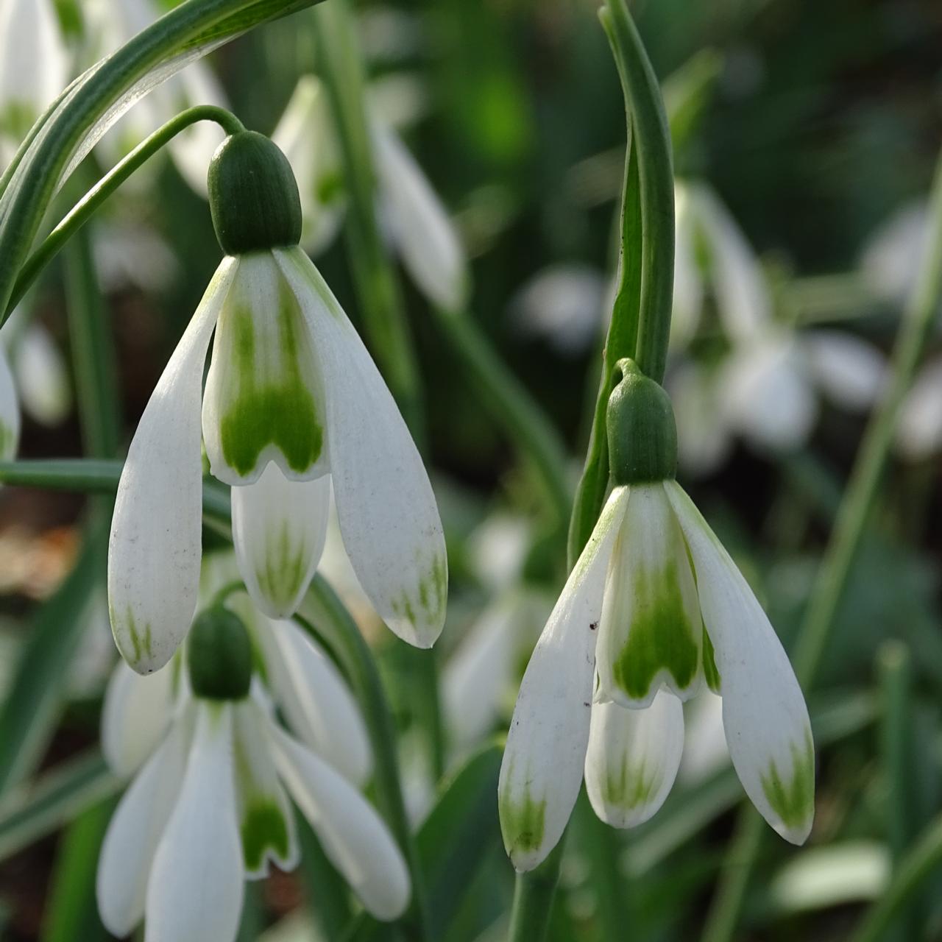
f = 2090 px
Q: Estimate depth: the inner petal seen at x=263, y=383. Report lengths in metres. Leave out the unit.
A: 0.132
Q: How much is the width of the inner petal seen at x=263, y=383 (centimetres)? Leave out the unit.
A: 0.7
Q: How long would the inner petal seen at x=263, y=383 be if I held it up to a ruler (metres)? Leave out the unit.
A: 0.014
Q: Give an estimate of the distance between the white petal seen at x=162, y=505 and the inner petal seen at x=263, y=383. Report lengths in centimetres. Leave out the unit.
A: 1.0
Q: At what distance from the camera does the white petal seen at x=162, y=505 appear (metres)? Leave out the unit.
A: 0.128
